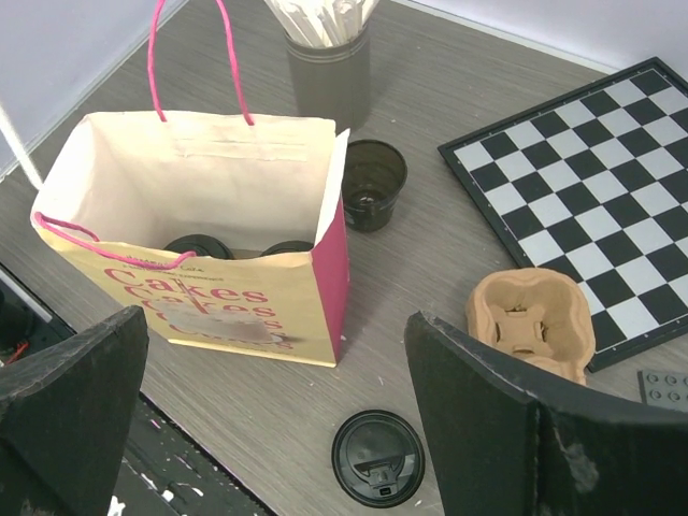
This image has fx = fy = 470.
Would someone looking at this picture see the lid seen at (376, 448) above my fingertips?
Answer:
No.
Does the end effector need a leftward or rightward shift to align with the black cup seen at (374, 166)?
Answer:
Right.
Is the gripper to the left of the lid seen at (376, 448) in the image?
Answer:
Yes.
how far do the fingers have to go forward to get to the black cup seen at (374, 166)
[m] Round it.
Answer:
About 0.37 m.
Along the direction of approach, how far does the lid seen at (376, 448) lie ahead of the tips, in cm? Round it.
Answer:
About 8 cm.
